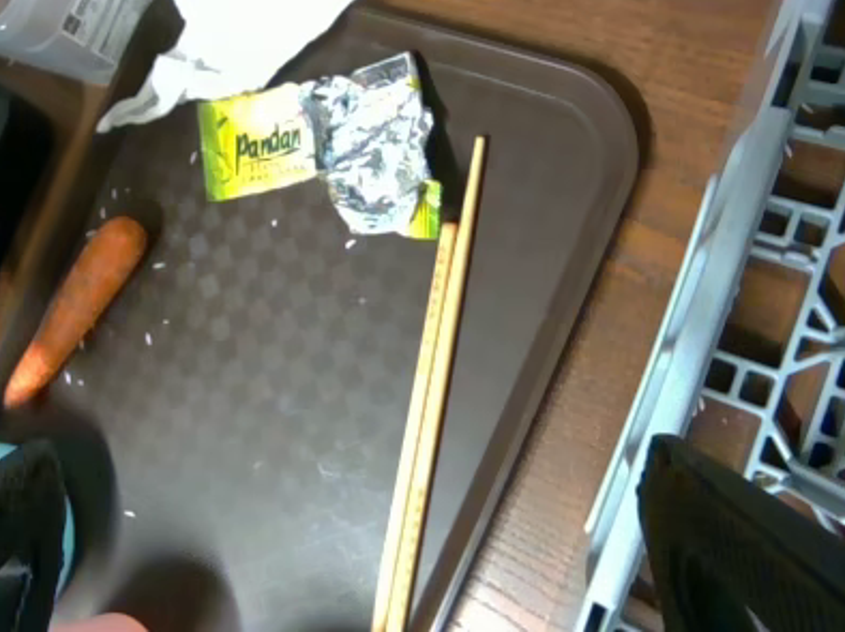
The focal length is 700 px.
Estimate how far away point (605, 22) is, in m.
0.337
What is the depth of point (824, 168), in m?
0.282
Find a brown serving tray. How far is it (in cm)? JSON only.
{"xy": [226, 427], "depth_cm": 36.6}
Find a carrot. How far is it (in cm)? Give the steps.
Pixel: (112, 256)
Edge pixels: (10, 405), (133, 222)
Size in pixels = sqrt((133 - 10)**2 + (405 - 222)**2) = 220 px
Physical size ~ 13.3 cm
Depth = focal length * physical size / size in pixels = 700 * 13.3 / 220 = 42.3 cm
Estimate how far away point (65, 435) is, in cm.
40.2
